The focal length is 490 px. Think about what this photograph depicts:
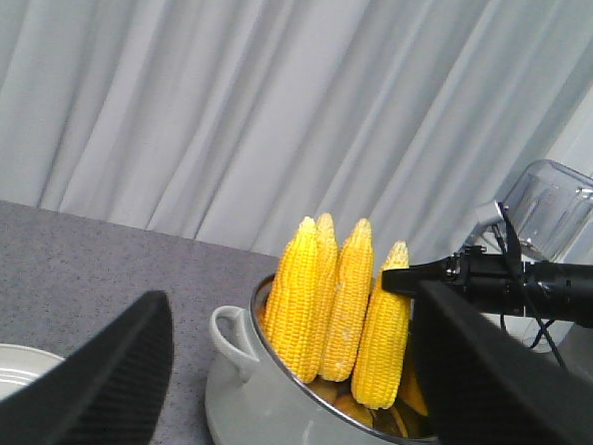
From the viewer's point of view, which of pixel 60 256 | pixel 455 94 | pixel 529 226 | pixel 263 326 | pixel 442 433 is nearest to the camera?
pixel 442 433

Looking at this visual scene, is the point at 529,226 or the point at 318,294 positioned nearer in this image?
the point at 318,294

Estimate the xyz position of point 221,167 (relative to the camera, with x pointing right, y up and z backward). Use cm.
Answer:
(-12.3, 8.9, -81.0)

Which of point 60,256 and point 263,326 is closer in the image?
point 263,326

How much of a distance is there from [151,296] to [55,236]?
2.118 ft

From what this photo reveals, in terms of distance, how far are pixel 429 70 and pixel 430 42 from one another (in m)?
0.05

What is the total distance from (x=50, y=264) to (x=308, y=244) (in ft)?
1.13

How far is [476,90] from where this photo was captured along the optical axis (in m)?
0.92

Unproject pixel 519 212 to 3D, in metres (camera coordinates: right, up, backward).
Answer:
(0.460, 0.020, -1.038)

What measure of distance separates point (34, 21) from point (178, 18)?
179mm

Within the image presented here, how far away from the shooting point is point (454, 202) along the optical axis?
1023 millimetres

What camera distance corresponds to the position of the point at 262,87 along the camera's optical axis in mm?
765

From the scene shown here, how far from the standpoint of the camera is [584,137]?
1110mm

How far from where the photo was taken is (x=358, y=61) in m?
0.80

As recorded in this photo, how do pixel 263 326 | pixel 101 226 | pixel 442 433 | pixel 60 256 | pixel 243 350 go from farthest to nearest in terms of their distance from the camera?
1. pixel 101 226
2. pixel 60 256
3. pixel 263 326
4. pixel 243 350
5. pixel 442 433

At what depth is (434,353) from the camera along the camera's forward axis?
4.07 inches

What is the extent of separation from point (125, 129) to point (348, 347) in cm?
43.4

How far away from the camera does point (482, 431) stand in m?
0.08

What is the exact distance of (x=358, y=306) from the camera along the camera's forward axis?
553mm

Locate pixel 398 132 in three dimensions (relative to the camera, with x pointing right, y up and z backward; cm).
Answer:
(18.5, 16.4, -90.1)

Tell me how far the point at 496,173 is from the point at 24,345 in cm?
89.1

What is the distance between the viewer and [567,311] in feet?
1.54
